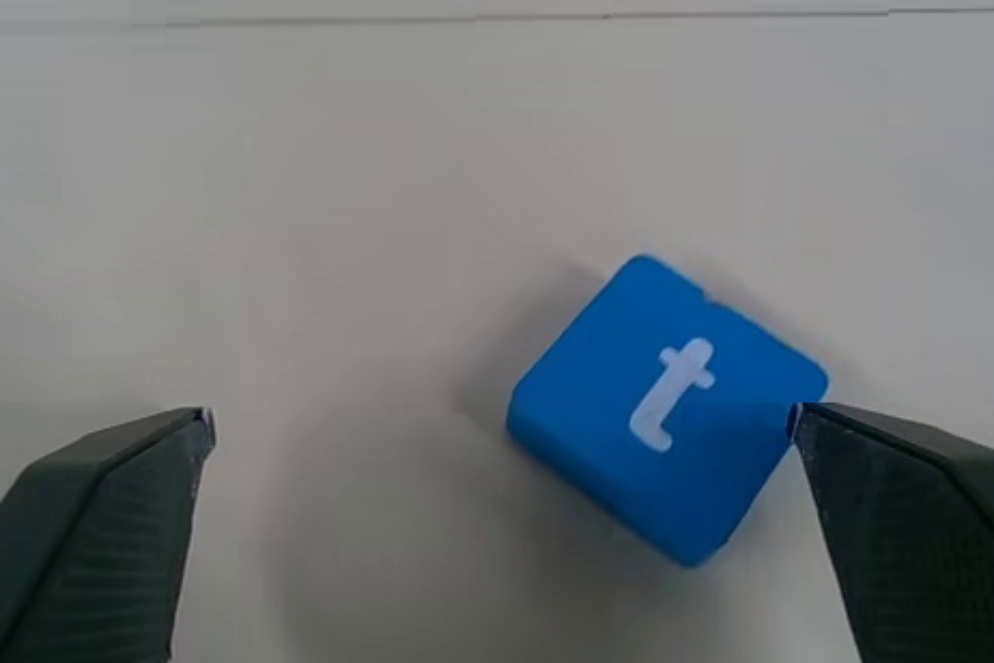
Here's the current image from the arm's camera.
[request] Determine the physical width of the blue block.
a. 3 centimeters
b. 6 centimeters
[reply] a. 3 centimeters
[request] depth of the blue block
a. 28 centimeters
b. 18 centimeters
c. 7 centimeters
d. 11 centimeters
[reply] d. 11 centimeters
